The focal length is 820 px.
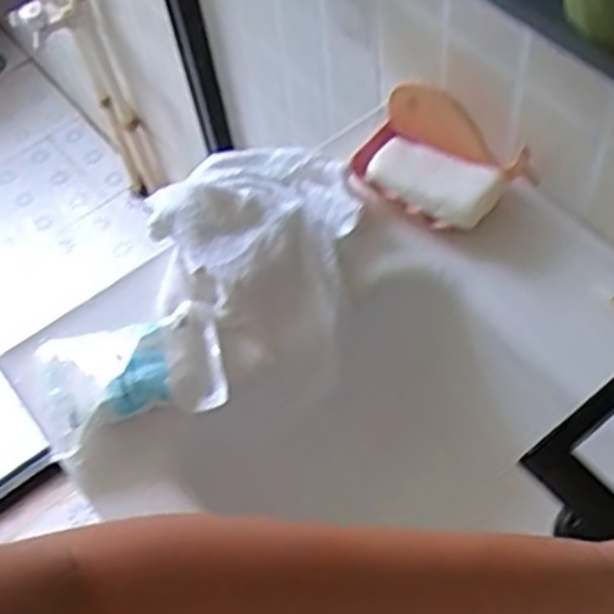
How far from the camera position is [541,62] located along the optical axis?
63.5cm

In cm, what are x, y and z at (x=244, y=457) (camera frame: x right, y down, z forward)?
(-5.3, 12.7, 68.9)

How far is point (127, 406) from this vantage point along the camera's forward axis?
2.121 feet

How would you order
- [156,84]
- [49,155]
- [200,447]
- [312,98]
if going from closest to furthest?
[200,447] → [312,98] → [156,84] → [49,155]

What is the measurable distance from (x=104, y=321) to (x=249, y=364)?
15.1 cm

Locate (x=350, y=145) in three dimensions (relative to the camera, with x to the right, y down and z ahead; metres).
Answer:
(0.042, -0.157, 0.807)

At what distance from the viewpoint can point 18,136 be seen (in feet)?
6.91

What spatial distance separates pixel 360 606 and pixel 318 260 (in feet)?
1.35

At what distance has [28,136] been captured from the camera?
2093mm

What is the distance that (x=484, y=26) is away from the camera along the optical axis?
671 millimetres

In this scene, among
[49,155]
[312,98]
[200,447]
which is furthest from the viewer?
[49,155]

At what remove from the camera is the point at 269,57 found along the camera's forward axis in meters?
1.05

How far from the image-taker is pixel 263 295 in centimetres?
69.4

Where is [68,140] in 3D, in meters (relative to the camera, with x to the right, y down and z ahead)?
(-0.599, -0.416, 2.092)

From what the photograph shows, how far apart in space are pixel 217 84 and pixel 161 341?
657 millimetres

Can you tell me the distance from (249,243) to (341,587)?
408 millimetres

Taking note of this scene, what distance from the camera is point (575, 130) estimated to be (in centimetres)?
64.8

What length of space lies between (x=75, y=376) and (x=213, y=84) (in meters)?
0.67

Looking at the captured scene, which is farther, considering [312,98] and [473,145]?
[312,98]

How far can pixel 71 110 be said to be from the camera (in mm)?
2108

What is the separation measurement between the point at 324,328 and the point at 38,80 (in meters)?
1.73

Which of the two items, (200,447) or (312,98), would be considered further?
(312,98)

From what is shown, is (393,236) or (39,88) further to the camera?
(39,88)
